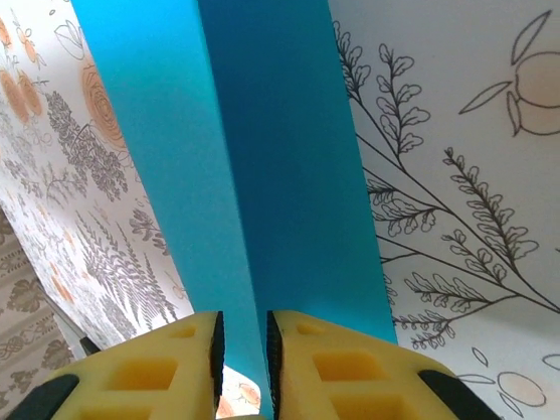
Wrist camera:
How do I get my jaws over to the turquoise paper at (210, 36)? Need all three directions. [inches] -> I'd say 0.3 inches left, 2.6 inches up and 0.2 inches forward.
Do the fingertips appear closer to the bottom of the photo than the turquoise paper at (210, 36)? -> Yes.
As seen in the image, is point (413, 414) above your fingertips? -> No.
